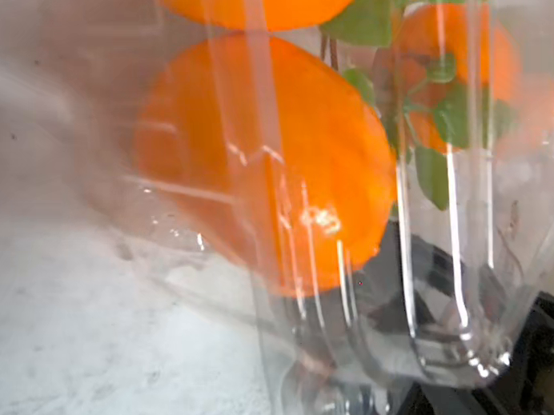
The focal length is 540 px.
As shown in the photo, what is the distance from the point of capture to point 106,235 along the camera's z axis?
142 mm

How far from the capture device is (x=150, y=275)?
15.4cm

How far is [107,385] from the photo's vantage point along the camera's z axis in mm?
146

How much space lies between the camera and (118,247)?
0.145 meters

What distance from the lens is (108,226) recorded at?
14.2 cm

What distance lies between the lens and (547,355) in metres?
0.159

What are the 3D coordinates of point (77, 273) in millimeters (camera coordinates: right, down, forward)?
(-45, 13, 136)

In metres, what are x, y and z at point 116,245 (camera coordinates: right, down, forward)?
(-0.038, 0.008, 0.144)

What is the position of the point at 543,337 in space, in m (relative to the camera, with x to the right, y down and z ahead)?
(0.084, 0.038, 0.163)

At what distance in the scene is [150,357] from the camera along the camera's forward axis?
15.6 cm

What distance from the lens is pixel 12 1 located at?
0.117 m

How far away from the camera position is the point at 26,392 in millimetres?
130
